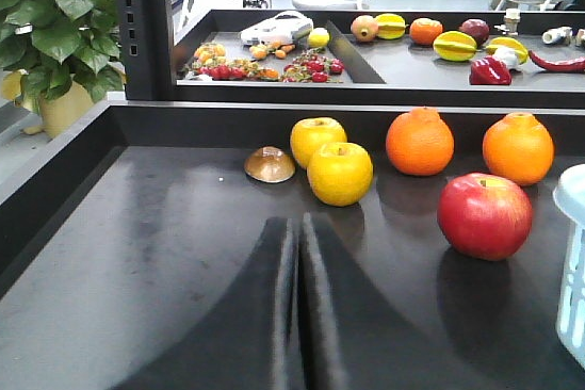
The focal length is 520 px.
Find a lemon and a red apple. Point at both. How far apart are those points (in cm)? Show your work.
Lemon: pixel (318, 37), depth ≈ 139.5 cm
Red apple: pixel (484, 208), depth ≈ 53.8 cm
Gap in the image plane ≈ 34.4 cm
Depth gap = 139.5 − 53.8 = 85.7 cm
Total distance = √(gap in the image plane² + depth gap²) = √(34.4² + 85.7²) = 92.3 cm
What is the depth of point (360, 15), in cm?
156.9
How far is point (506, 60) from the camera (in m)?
1.206
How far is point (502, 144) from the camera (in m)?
0.710
